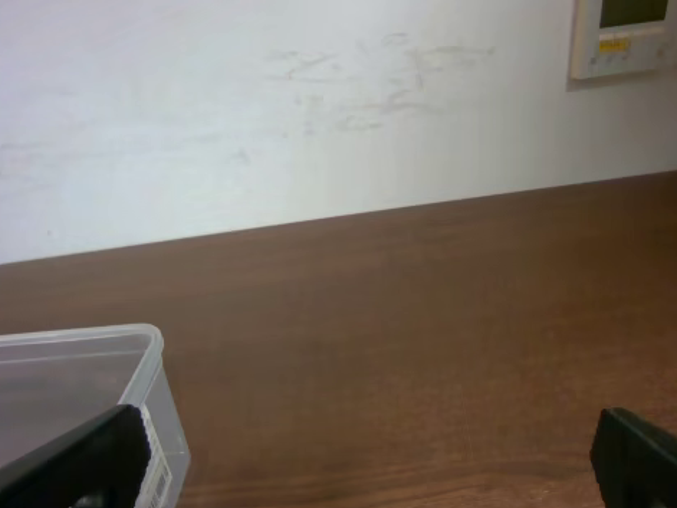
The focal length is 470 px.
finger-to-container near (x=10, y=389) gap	29 centimetres
